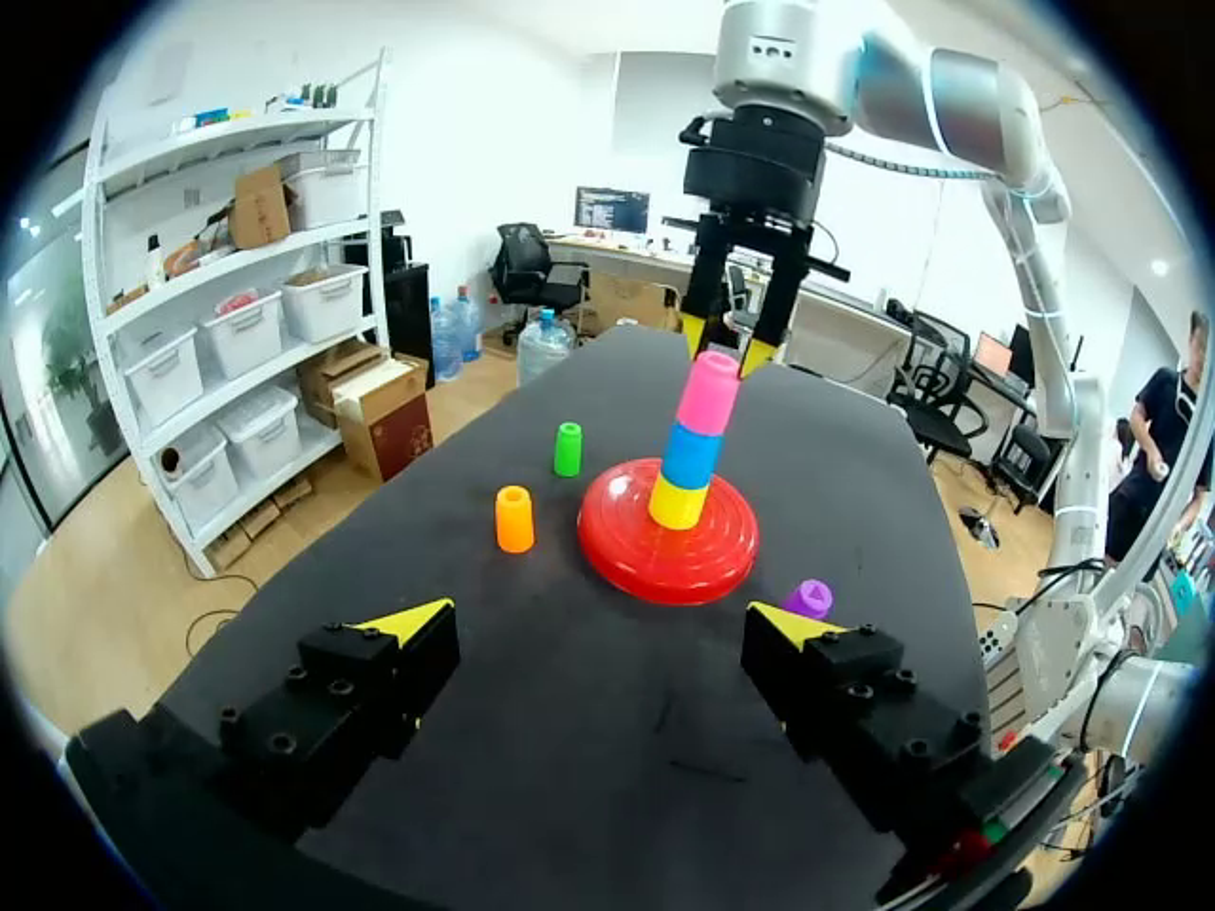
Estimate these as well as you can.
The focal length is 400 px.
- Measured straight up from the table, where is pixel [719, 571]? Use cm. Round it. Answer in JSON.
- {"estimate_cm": 2}
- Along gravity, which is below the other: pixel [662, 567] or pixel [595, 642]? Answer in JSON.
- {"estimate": "pixel [595, 642]"}
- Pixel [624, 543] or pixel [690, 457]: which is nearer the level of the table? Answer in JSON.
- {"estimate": "pixel [624, 543]"}
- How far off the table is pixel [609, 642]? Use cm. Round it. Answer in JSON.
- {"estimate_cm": 0}
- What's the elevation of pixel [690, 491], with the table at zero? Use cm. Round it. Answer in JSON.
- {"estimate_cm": 7}
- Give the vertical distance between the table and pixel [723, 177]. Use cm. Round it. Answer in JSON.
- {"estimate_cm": 30}
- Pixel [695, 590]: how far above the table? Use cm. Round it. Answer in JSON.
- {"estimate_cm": 2}
